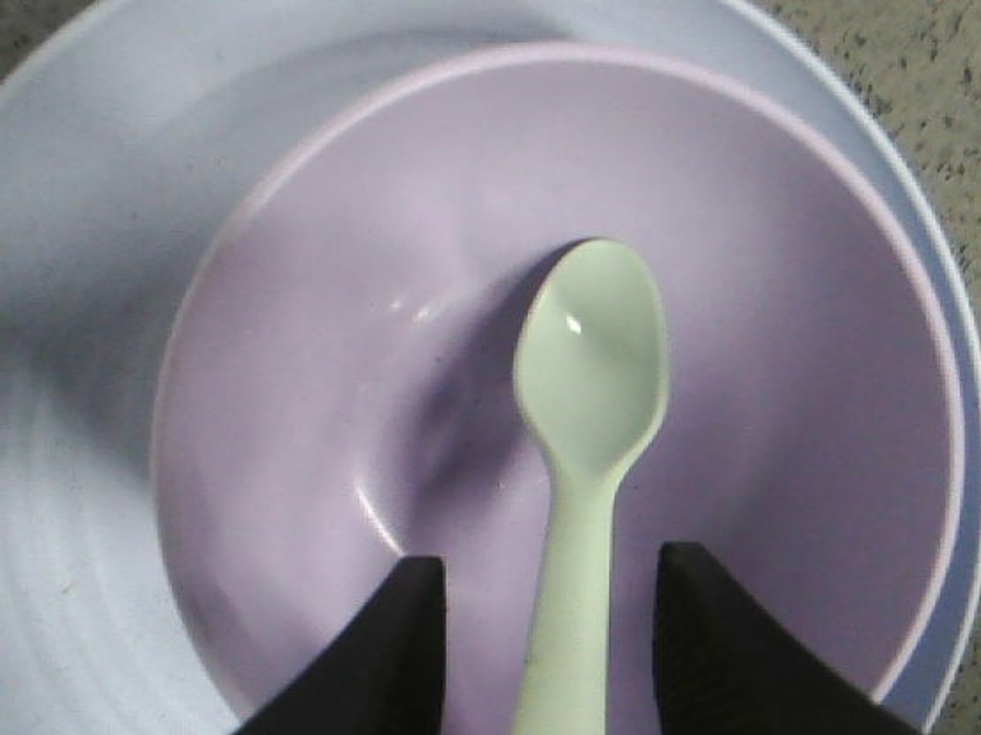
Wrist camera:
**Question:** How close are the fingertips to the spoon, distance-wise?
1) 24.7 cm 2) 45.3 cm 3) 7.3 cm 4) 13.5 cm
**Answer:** 3

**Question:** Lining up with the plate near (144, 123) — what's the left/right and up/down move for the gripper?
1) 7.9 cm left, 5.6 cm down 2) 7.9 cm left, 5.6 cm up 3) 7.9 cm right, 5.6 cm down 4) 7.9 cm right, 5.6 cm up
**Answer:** 2

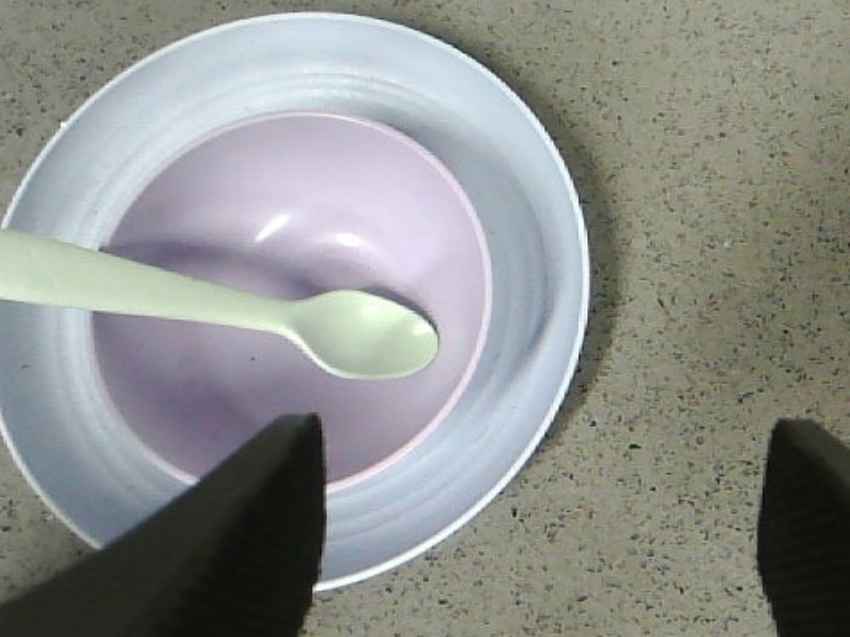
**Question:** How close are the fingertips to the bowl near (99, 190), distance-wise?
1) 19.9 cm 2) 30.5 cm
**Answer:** 2

